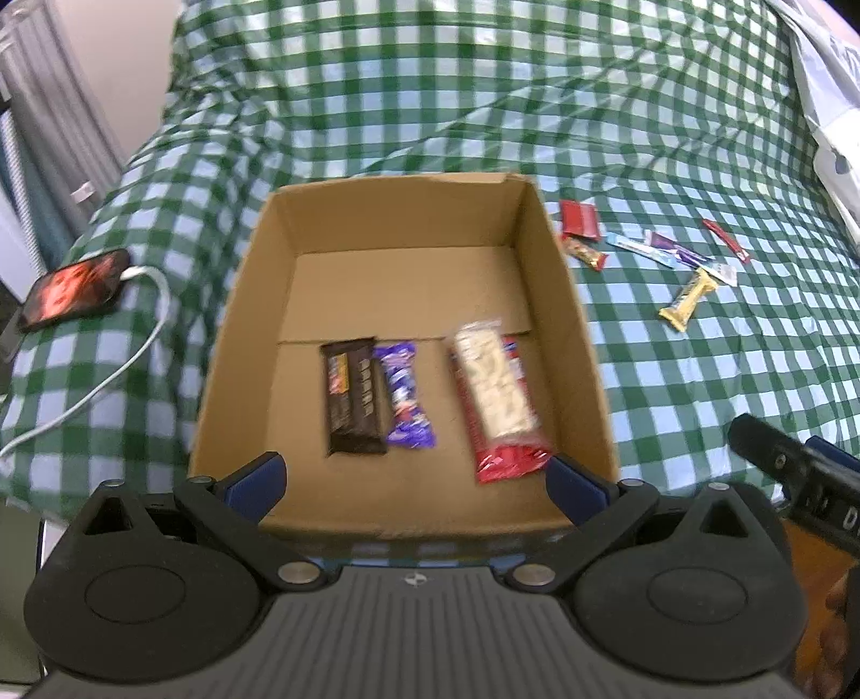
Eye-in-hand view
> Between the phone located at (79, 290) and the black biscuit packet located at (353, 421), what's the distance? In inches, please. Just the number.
12
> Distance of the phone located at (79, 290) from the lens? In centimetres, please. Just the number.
27
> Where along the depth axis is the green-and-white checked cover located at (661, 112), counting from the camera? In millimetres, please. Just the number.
499
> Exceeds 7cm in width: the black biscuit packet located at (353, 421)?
No
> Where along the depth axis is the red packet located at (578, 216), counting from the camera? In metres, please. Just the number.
0.50
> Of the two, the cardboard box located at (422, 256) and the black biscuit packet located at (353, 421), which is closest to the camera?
black biscuit packet
